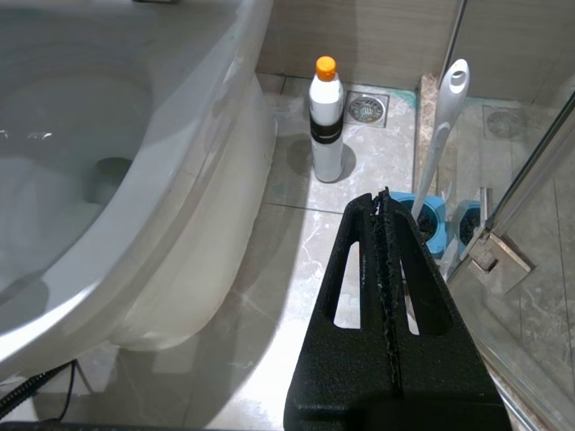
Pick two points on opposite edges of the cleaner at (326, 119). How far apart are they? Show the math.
True size ≈ 5.4 cm
Endpoints: (310, 119), (343, 119)
Size in pixels = 343 − 310 = 33 px
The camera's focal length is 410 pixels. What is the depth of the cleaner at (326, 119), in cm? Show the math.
Distance = focal length × true size / size in pixels = 410 × 5.4 / 33 = 67.1 cm
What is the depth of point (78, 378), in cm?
68.1
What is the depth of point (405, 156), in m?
0.863
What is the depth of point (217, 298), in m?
0.708
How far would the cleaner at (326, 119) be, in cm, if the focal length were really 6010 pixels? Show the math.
Distance = focal length × true size / size in pixels = 6010 × 5.4 / 33 = 983.5 cm
